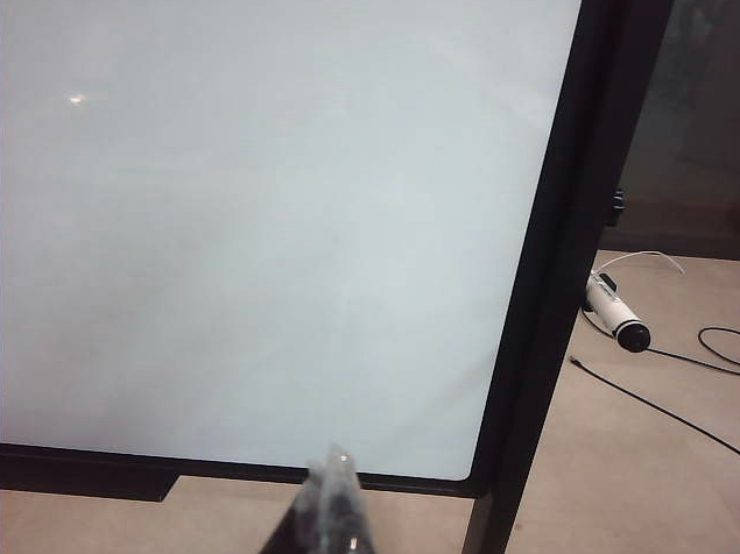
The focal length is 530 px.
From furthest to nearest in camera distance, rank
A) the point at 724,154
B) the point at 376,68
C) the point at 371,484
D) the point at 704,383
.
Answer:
the point at 724,154, the point at 704,383, the point at 371,484, the point at 376,68

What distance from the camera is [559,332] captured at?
0.31 m

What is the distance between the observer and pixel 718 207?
244.4 cm

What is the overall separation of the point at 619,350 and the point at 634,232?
94.9cm

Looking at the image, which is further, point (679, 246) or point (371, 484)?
point (679, 246)

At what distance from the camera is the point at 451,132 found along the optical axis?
0.888 ft

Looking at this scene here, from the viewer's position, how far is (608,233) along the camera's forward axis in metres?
2.50

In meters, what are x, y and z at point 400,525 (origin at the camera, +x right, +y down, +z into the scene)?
(0.064, 0.527, 1.127)

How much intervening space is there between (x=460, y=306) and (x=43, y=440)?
0.29 m

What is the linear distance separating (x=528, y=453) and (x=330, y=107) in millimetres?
258

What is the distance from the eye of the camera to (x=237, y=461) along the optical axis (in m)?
0.37

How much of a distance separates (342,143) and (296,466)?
0.742 ft

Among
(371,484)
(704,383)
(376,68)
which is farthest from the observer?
(704,383)

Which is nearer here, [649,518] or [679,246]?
[649,518]

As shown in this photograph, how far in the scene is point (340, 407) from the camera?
0.35 meters

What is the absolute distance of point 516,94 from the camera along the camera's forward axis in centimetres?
26.1

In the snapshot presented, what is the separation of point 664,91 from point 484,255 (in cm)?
233.6

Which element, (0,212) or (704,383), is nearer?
(0,212)

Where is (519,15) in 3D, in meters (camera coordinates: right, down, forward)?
(0.069, -0.121, 0.245)

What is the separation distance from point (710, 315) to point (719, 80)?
971 mm

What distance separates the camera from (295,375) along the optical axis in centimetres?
34.0

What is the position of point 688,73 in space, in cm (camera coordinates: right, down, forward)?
(129.8, -83.0, 215.1)

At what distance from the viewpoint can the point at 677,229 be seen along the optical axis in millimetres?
2497
